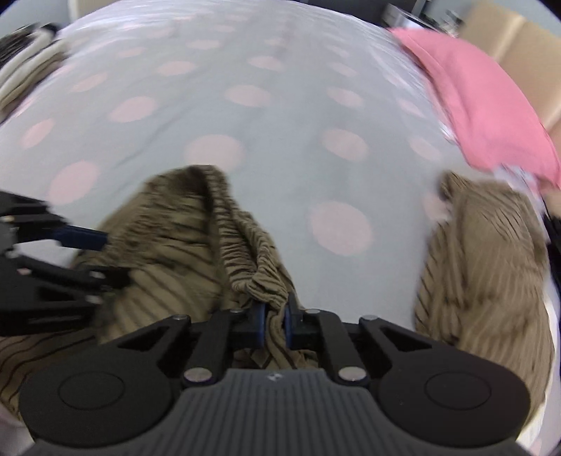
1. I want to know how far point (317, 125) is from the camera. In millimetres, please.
Point (317, 125) sits about 336 mm away.
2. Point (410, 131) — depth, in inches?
Point (410, 131) sits about 15.5 in away.
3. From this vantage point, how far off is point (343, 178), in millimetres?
The camera is 295 mm from point (343, 178).
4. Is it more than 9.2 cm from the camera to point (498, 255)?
Yes.
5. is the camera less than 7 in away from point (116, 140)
No.
